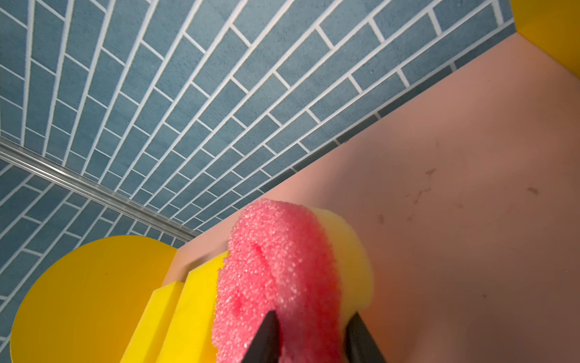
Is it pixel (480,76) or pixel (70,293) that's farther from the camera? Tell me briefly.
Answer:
Probably pixel (70,293).
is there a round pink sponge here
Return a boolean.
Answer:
True
